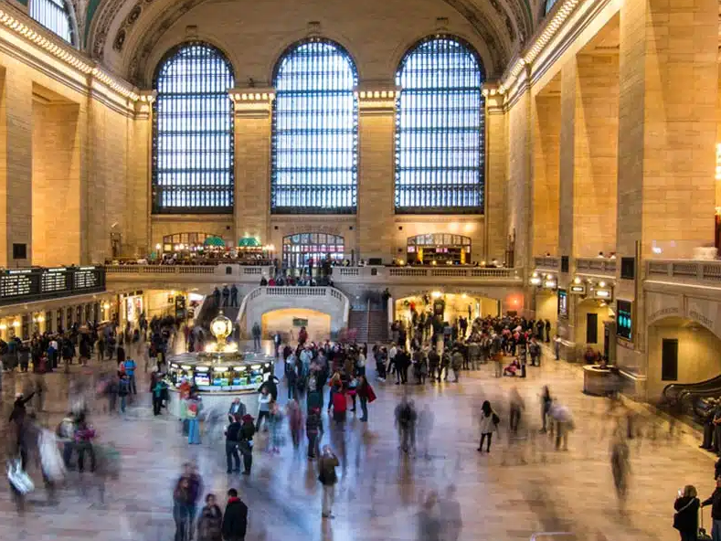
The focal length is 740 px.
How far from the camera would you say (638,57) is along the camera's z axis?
20084mm

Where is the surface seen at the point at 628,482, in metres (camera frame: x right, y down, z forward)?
(4.12, 3.29, 11.85)

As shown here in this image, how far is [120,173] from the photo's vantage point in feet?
132

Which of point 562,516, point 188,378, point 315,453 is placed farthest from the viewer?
point 188,378

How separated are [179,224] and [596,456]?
3399 centimetres

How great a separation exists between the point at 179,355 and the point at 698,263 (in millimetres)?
12161

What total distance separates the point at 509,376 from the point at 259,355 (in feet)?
25.4

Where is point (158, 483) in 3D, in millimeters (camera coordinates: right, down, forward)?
(-3103, 3281, 11175)

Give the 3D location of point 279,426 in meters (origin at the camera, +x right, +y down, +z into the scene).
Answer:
(-1.64, 3.14, 14.84)

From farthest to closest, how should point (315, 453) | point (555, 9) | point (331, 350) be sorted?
point (555, 9)
point (331, 350)
point (315, 453)

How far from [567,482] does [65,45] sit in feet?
93.5

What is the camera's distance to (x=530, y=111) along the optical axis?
34.3m

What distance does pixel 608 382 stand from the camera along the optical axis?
19.6 meters

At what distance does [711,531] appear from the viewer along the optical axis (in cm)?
950

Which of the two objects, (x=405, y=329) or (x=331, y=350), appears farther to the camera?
(x=405, y=329)

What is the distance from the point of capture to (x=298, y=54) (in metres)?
43.1

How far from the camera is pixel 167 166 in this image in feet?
143

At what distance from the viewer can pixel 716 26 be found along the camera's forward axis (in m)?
19.6

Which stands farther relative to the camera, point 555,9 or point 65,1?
point 65,1

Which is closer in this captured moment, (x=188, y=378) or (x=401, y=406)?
(x=401, y=406)

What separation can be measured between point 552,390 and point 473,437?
612 cm

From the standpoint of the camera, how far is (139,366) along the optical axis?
22510mm

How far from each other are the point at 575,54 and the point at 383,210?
1828 cm
